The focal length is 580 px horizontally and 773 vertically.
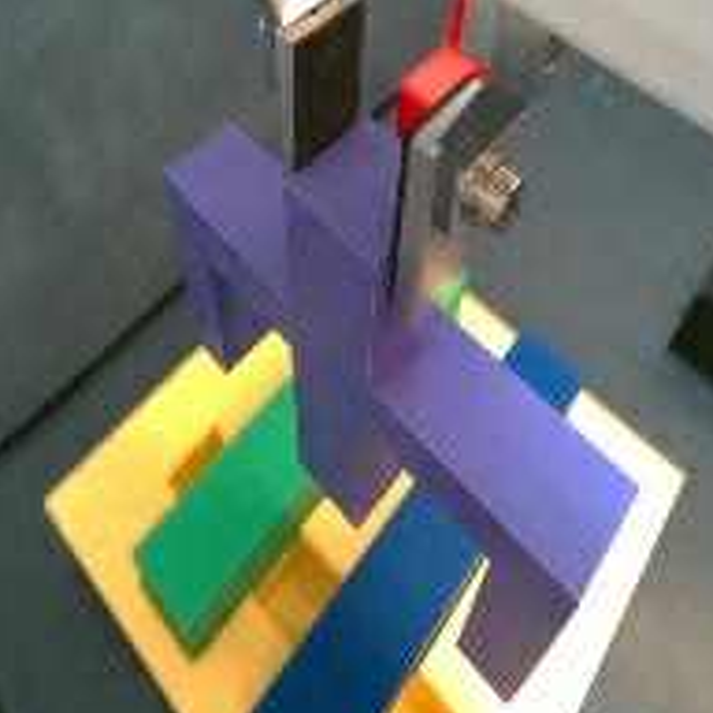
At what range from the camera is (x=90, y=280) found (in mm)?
368

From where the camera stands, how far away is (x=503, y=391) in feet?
0.542

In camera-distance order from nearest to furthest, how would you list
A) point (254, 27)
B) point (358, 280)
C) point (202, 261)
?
point (358, 280), point (202, 261), point (254, 27)

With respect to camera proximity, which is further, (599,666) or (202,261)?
(599,666)

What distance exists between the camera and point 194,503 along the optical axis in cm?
25.2

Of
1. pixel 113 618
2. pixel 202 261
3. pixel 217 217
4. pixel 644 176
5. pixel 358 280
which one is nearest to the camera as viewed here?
pixel 358 280

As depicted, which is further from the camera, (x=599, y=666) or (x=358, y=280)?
(x=599, y=666)

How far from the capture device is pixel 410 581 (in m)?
0.242

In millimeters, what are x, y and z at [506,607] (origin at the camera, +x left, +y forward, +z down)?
(-42, 165, 53)

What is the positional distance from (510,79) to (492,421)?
2.86 inches

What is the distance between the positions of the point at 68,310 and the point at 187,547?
7.17 inches

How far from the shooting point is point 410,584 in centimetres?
24.1

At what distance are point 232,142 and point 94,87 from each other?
21.0 cm

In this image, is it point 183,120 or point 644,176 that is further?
point 644,176

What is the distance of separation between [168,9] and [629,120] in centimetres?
40.7

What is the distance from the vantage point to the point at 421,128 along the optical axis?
124 millimetres

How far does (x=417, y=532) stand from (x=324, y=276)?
127 mm

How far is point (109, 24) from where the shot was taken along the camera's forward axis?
37.0 cm

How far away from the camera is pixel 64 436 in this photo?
35.4 cm

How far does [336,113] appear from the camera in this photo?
0.502 feet

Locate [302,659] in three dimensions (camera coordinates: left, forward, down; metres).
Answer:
(0.021, 0.222, 0.087)

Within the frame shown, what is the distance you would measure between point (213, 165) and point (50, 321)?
0.206 m

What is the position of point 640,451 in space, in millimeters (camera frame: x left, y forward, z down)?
(-150, 312, 37)
